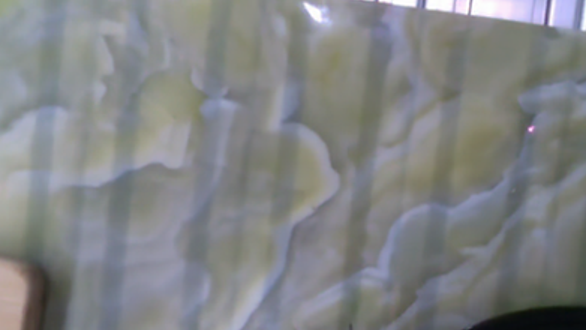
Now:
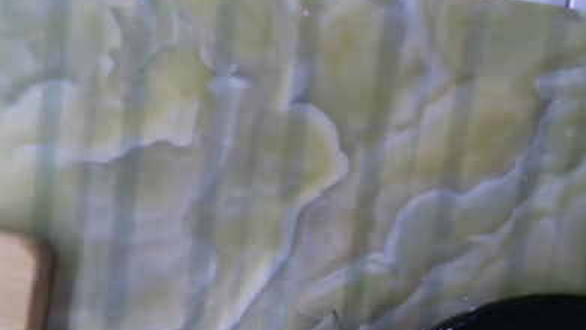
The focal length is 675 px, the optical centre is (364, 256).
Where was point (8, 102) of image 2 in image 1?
[1, 130]
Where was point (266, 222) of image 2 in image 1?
[259, 241]
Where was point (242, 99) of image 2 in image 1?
[233, 121]
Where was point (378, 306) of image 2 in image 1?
[374, 322]
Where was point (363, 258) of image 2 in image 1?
[357, 274]
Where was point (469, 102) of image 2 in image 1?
[456, 118]
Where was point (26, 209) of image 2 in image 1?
[18, 234]
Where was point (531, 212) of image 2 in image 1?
[521, 223]
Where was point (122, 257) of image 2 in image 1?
[115, 280]
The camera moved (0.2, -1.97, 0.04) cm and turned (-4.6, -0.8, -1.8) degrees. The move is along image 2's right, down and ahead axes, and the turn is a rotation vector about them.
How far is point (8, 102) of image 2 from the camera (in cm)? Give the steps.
Same point in image 1: (1, 130)
Lens distortion: small
Without the rotation = (1, 130) rotated by (4.6, 0.8, 1.8) degrees = (11, 63)
Disparity in y = 63 − 102 = -39 px
Pixels from centre = 63 − 256 = -193 px
Depth = (focal length × move down − pixels from centre × move ahead) ÷ disparity = (675 × (-1.97) − (-193) × 0.04) ÷ (-39) = (-1329.75 − (-7.72)) ÷ (-39) = -1322.03 ÷ (-39) = 33.9 cm
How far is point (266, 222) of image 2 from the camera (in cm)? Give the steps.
Same point in image 1: (259, 241)
Lens distortion: small
Without the rotation = (259, 241) rotated by (4.6, 0.8, 1.8) degrees = (269, 183)
Disparity in y = 183 − 222 = -39 px
Pixels from centre = 183 − 256 = -73 px
Depth = (focal length × move down − pixels from centre × move ahead) ÷ disparity = (675 × (-1.97) − (-73) × 0.04) ÷ (-39) = (-1329.75 − (-2.92)) ÷ (-39) = -1326.83 ÷ (-39) = 34.0 cm
